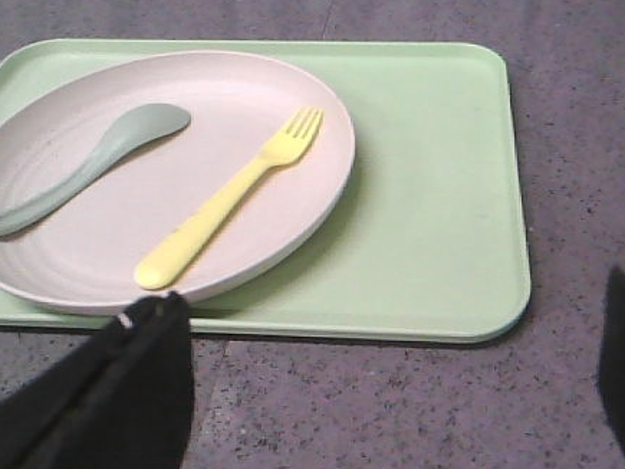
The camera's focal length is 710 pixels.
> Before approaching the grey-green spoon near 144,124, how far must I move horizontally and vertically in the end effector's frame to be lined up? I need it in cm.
15.6 cm to the left / 7.6 cm down
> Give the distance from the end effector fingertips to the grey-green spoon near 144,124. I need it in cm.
37.8 cm
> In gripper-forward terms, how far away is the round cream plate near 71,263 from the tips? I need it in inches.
9.6 in
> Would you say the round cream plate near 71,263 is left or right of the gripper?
left
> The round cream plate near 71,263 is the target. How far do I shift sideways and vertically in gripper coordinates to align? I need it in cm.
17.3 cm to the left / 12.6 cm down
